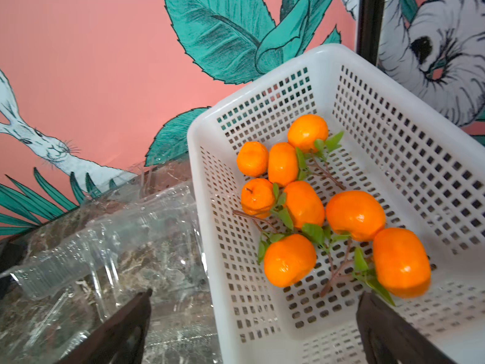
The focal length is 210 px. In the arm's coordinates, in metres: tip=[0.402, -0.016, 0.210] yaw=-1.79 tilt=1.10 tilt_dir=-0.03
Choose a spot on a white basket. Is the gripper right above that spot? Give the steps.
White basket: pixel (440, 173)
Going straight down, the gripper lands at: (309, 324)
Gap right in the picture ≈ 0.156 m
Gap up in the picture ≈ 0.116 m
Picture right, in the arm's axes = (cos(yaw), sin(yaw)) = (cos(-1.79), sin(-1.79)) = (-0.217, -0.976)
Picture up, in the arm's axes = (-sin(yaw), cos(yaw)) = (0.976, -0.217)
Move = gap right * picture right + gap up * picture up = 0.156 * (-0.217, -0.976) + 0.116 * (0.976, -0.217) = (0.079, -0.177) m
Target = tip + move = (0.402, -0.016) + (0.079, -0.177) = (0.481, -0.193) m
Distance to move = sqrt(0.079^2 + (-0.177)^2) = 0.194 m
Lined up (within 0.02 m)? 0.194 >= 0.02, so no
